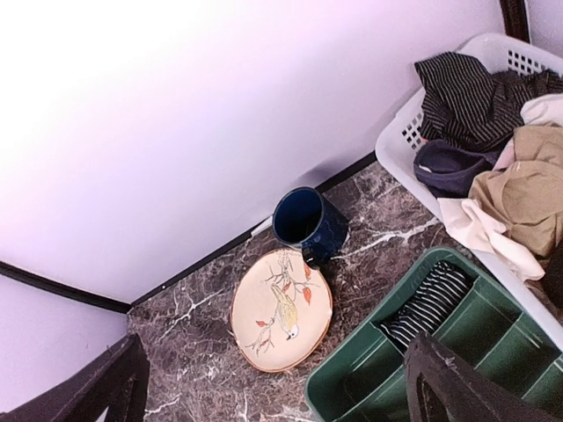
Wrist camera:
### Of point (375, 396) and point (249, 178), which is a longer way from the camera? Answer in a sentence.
When point (375, 396) and point (249, 178) are compared by camera distance, the farther is point (249, 178).

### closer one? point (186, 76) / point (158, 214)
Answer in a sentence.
Looking at point (186, 76) and point (158, 214), the camera sits closer to point (186, 76).

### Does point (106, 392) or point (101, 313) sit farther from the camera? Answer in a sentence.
In terms of distance to the camera, between point (106, 392) and point (101, 313) the larger belongs to point (101, 313).

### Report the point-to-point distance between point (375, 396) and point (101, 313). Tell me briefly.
Point (375, 396) and point (101, 313) sit about 33.4 inches from each other.

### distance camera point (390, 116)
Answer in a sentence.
The distance between the camera and point (390, 116) comes out to 17.4 inches.

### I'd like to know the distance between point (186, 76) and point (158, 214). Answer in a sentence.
The direct distance between point (186, 76) and point (158, 214) works out to 11.4 inches.

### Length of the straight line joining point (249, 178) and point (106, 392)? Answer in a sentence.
The vector from point (249, 178) to point (106, 392) has a length of 18.1 inches.

